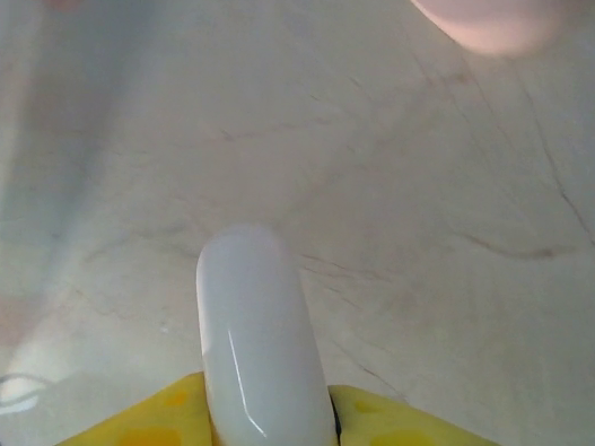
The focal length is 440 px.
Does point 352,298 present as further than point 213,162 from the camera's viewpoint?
No

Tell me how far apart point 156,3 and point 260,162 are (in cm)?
12.5

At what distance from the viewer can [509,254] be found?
0.119m

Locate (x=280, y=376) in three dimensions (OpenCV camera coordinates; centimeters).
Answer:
(-0.3, 2.5, 7.1)

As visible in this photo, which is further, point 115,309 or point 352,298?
point 115,309

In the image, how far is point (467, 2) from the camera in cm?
10.7

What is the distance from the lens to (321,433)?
0.216 feet

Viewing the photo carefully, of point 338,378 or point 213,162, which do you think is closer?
point 338,378

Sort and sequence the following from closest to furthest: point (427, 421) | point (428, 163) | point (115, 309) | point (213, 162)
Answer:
point (427, 421)
point (428, 163)
point (213, 162)
point (115, 309)

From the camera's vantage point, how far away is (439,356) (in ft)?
0.416

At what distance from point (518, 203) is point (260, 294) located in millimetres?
77

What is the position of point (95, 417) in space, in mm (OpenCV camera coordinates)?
(-114, 110, 238)

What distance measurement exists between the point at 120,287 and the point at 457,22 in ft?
0.657

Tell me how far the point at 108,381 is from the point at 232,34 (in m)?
0.188

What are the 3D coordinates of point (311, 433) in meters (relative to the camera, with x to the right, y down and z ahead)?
(0.002, 0.032, 0.066)

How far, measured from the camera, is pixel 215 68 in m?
0.201

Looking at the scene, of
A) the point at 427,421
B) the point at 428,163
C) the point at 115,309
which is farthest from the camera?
the point at 115,309

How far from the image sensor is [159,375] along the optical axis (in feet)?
0.672

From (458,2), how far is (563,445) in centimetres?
10.8

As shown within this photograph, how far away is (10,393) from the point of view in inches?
12.47

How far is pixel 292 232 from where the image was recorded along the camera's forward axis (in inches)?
6.44

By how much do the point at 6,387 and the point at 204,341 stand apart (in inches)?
13.29

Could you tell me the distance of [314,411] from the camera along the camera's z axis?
6.9 centimetres
